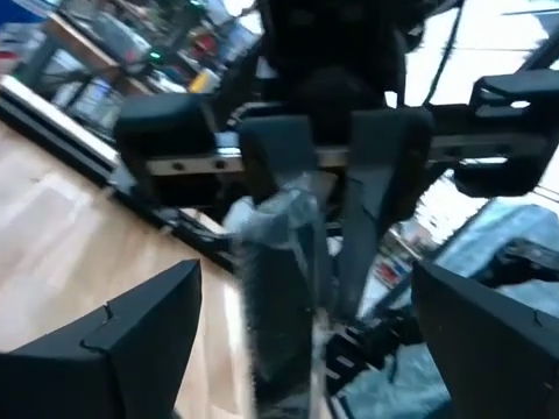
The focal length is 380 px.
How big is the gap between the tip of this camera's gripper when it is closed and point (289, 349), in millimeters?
22

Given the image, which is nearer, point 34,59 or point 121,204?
point 121,204

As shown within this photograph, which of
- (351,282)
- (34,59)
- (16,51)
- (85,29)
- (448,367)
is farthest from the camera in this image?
(85,29)

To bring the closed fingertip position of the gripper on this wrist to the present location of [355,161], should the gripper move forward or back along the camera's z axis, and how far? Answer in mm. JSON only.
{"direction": "forward", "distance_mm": 33}

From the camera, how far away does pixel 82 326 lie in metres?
0.065

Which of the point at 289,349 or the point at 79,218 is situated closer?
the point at 289,349

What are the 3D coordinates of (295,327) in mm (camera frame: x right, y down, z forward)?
(4, 30, 94)

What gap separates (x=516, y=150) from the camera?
160mm

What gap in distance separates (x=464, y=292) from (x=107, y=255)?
0.459m

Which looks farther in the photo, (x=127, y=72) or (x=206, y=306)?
(x=127, y=72)

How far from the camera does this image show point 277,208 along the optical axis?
9.2 centimetres

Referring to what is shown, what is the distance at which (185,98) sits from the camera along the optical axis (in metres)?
0.166

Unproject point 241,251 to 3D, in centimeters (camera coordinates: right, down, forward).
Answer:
(-0.9, 1.0, 8.6)

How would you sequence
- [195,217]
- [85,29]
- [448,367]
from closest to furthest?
[448,367]
[195,217]
[85,29]

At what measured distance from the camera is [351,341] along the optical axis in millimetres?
811

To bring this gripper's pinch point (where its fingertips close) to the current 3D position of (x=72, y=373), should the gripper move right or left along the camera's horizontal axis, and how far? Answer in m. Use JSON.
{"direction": "left", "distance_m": 0.035}

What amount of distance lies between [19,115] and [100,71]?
111.1 centimetres

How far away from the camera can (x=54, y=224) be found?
433 mm

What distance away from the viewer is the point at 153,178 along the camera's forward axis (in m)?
0.183

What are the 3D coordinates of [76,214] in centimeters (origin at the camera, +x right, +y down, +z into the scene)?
(-26.3, 0.7, 48.2)

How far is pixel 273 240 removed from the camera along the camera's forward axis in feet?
0.281

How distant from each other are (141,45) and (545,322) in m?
2.216

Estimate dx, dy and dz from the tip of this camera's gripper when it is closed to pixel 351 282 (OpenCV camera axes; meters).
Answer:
(0.015, 0.003, 0.010)

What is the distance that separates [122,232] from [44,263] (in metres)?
0.161

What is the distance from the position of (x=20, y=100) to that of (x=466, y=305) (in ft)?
2.286

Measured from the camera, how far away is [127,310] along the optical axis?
0.233ft
